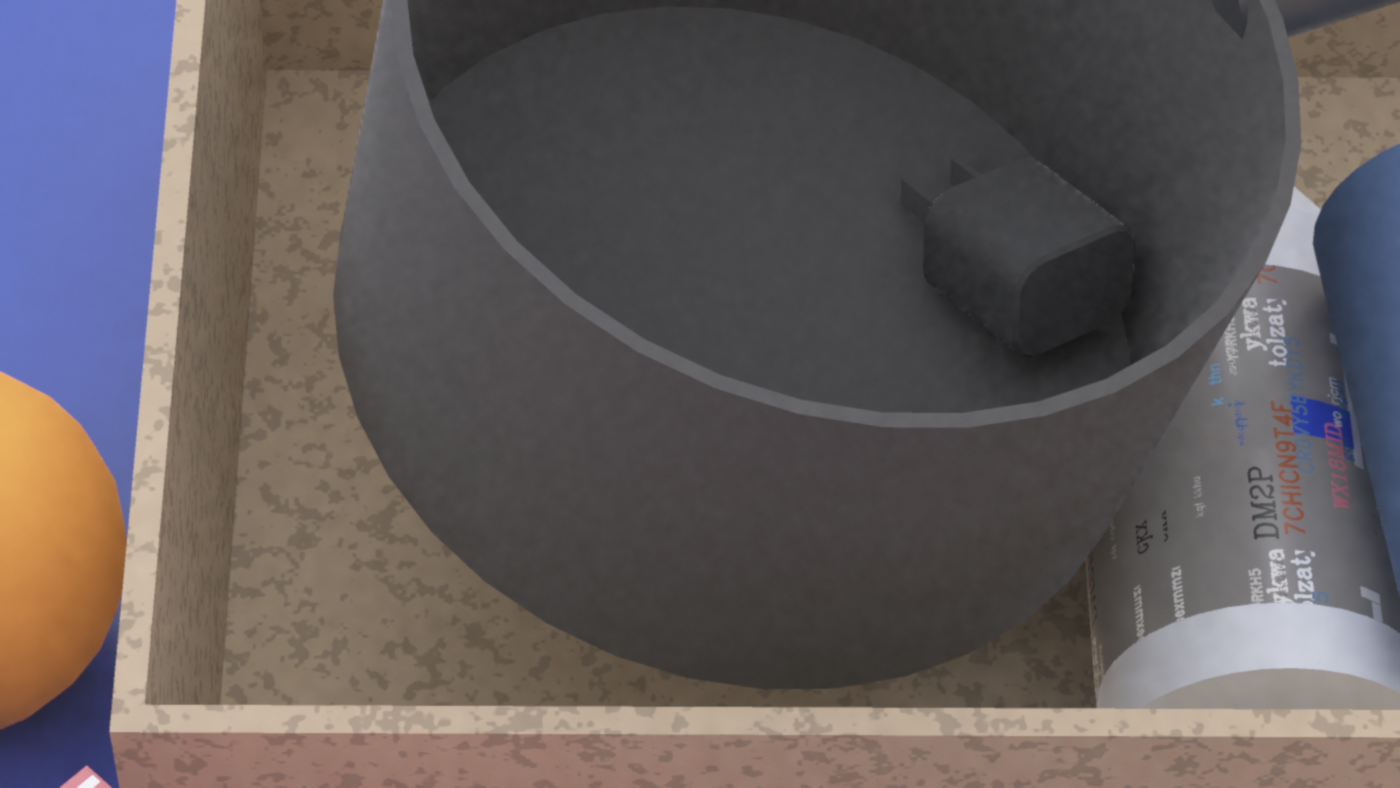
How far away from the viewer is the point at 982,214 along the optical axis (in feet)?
2.724

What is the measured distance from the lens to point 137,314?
0.935m

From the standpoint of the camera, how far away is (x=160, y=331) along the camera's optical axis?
2.562 feet

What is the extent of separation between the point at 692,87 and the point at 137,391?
0.148m

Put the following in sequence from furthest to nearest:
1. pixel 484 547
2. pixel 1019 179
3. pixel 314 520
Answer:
pixel 314 520
pixel 1019 179
pixel 484 547

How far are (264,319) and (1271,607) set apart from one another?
0.246 m

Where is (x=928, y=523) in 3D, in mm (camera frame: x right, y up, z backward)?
(41, -23, -748)

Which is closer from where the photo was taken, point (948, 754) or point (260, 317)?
point (948, 754)

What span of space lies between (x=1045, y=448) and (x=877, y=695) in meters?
0.149

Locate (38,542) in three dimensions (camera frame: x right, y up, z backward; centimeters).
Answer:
(-13.0, -2.9, -82.4)

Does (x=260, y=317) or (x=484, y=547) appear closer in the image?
(x=484, y=547)

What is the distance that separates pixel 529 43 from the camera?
2.838 ft

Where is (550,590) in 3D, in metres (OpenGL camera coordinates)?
(-0.028, -0.037, -0.784)

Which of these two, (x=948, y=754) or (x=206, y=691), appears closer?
(x=948, y=754)

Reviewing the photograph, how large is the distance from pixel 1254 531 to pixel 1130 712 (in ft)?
0.318

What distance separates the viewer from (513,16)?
855 mm

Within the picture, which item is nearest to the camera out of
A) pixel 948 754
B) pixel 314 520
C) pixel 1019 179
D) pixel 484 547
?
pixel 948 754

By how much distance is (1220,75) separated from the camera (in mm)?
807

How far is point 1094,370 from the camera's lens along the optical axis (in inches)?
33.38

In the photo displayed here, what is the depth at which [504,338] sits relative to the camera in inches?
29.06

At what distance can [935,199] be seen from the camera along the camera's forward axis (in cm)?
83.8

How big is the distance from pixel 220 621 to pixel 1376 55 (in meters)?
0.303

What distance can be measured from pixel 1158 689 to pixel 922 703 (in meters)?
0.076
